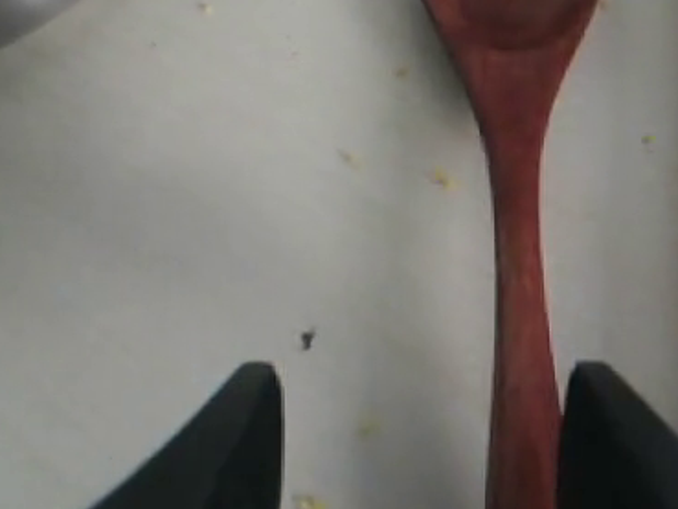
Where along the depth axis is the surface at (667, 177), counting from the camera? about 175 mm
Quick one: depth of the surface at (647, 54)? about 186 mm
depth of the surface at (342, 300) about 166 mm
Tell me the distance between the camera and the surface at (644, 296). about 166 mm
Say the depth of the surface at (259, 326). about 164 mm
does the surface at (515, 11) exceed 440 mm in distance from the camera no
